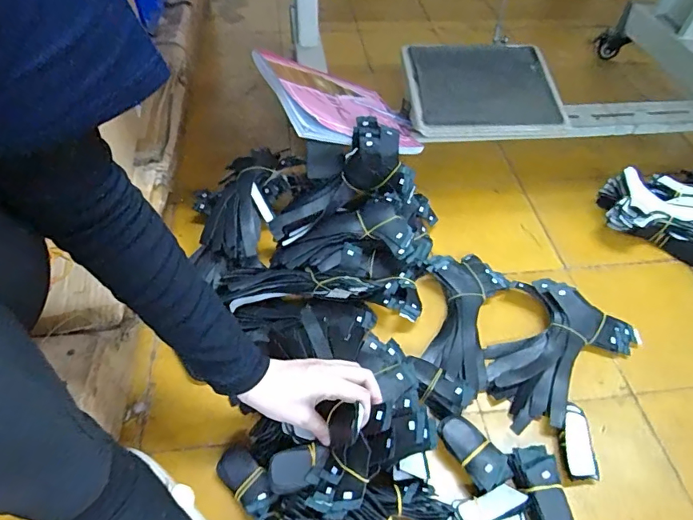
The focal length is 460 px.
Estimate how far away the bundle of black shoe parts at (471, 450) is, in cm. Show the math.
Edge pixels: (449, 416), (501, 485)
Actual size ≈ 9.5 cm
Size in pixels = sqrt((501 - 449)^2 + (485 - 416)^2) = 86 px
Distance = focal length * actual size / size in pixels = 460 * 9.5 / 86 = 50.8 cm
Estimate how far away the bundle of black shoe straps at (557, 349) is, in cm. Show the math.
Edge pixels: (617, 318), (512, 431)
Actual size ≈ 20.2 cm
Size in pixels = sqrt((617 - 512)^2 + (431 - 318)^2) = 154 px
Distance = focal length * actual size / size in pixels = 460 * 20.2 / 154 = 60.3 cm
